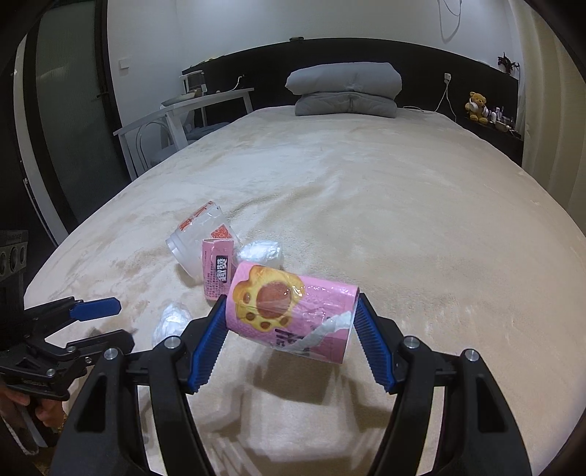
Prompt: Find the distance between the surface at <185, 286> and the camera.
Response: 24.8 cm.

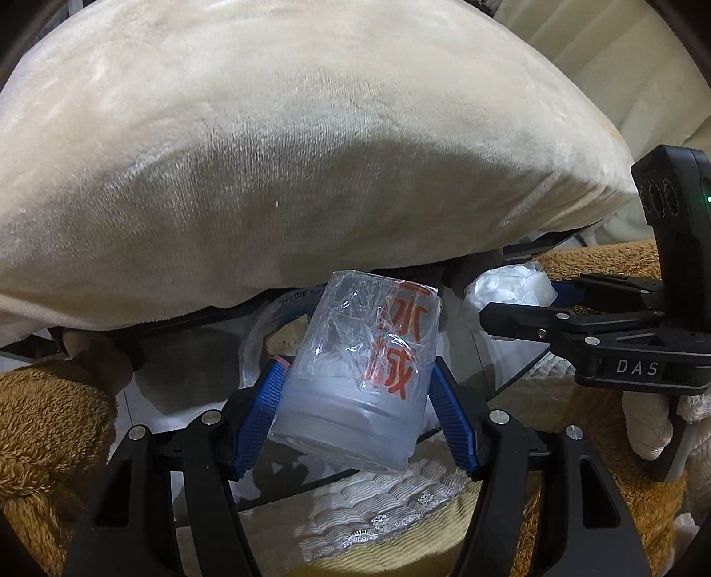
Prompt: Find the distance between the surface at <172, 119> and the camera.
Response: 7.0 cm.

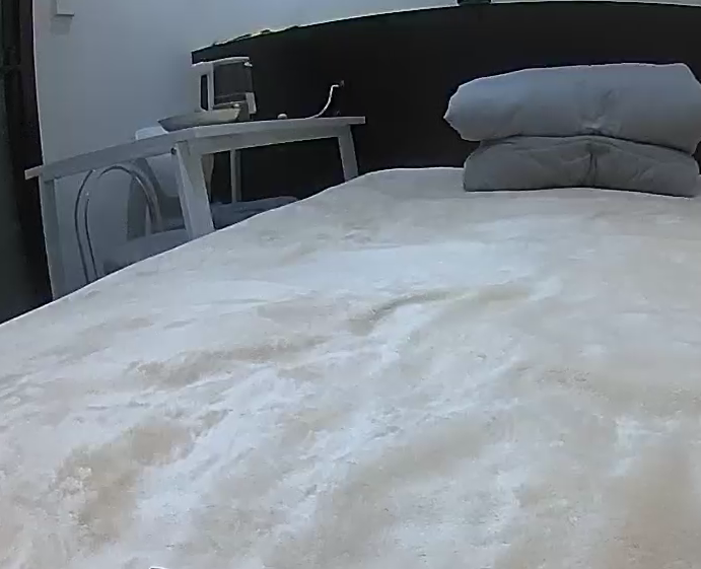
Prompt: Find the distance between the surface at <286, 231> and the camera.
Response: 114.2 cm.

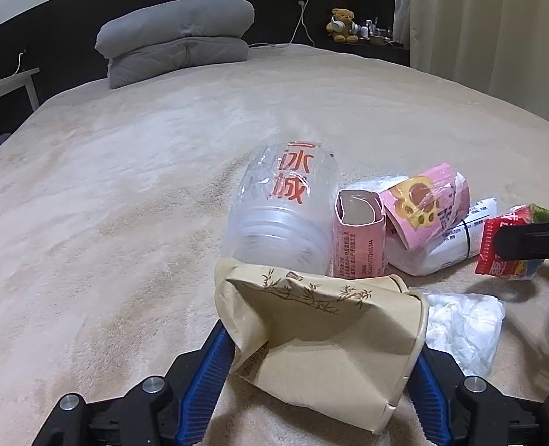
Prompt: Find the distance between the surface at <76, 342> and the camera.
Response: 14.7 cm.

